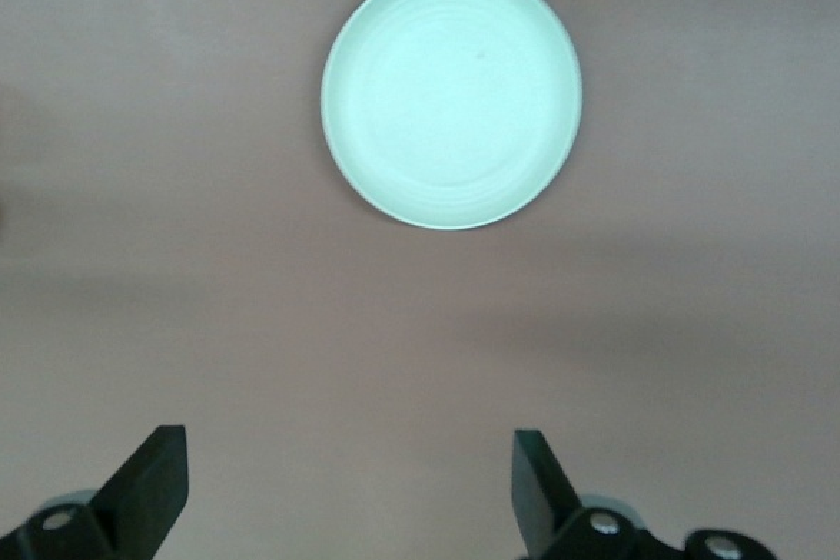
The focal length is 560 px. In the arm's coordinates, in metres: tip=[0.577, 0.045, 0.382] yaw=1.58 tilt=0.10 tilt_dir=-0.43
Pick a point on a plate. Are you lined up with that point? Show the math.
Plate: at (452, 80)
Spot straight below the gripper: (392, 221)
Error right in the picture ≈ 0.056 m
Error up in the picture ≈ 0.128 m
Picture right, in the arm's axes = (cos(yaw), sin(yaw)) = (cos(1.58), sin(1.58)) = (-0.009, 1.000)
Picture up, in the arm's axes = (-sin(yaw), cos(yaw)) = (-1.000, -0.009)
Move = error right × picture right + error up × picture up = 0.056 × (-0.009, 1.000) + 0.128 × (-1.000, -0.009) = (-0.129, 0.055) m
Goal = tip + move = (0.577, 0.045) + (-0.129, 0.055) = (0.448, 0.100) m
Distance to move = √((-0.129)² + 0.055²) = 0.140 m
Lined up (within 0.02 m)? 0.140 ≥ 0.02, so no
